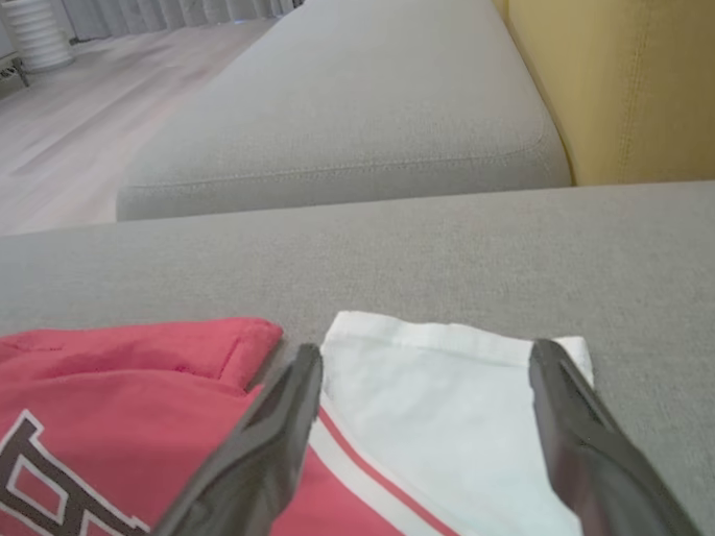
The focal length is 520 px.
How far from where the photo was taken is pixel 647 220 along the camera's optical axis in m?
0.336

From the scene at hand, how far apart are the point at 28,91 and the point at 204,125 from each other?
271.3cm

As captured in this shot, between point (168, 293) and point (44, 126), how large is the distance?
2.265m

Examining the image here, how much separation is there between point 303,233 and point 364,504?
0.248 m

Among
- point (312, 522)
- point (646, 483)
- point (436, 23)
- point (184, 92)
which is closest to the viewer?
point (646, 483)

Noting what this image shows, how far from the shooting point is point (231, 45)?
3030 millimetres

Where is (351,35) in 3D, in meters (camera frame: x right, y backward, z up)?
(-0.008, -0.988, 0.424)

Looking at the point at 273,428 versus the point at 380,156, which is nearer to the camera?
the point at 273,428

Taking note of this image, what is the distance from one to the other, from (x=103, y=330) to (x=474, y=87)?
554mm

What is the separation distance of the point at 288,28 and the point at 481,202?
95.8cm

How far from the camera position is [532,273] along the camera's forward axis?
0.300 m

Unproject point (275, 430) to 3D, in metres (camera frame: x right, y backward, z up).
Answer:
(-0.013, -0.084, -0.026)

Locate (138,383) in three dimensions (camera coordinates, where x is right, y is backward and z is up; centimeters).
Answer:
(-8.3, -20.2, -4.4)

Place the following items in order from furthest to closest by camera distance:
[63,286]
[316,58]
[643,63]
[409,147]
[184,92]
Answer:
[184,92], [316,58], [409,147], [643,63], [63,286]

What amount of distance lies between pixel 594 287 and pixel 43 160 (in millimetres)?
2046

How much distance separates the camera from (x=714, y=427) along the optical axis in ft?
0.639

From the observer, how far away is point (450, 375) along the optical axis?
0.234 metres

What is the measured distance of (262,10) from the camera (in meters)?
3.610

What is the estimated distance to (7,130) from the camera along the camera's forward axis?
2.287 meters

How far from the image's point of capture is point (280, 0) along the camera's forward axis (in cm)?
354.2

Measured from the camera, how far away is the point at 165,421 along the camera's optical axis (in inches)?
7.56

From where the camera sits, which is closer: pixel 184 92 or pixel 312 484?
pixel 312 484
